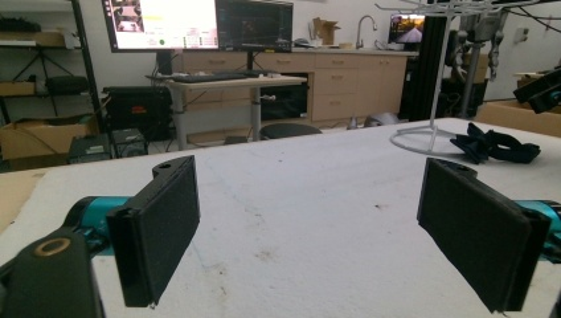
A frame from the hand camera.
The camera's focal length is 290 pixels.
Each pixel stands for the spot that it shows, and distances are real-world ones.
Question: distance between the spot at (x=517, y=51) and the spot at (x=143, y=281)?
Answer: 452.8 cm

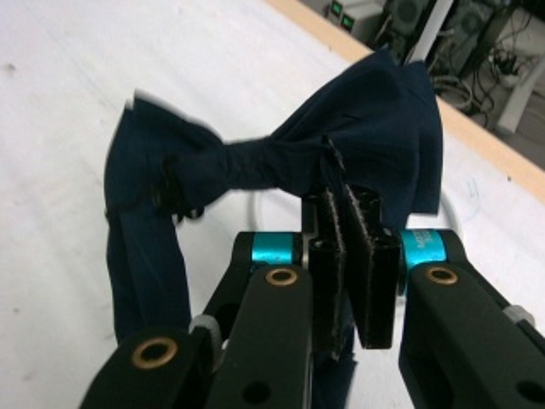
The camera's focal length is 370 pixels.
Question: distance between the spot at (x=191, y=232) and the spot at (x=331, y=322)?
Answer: 14.3 cm

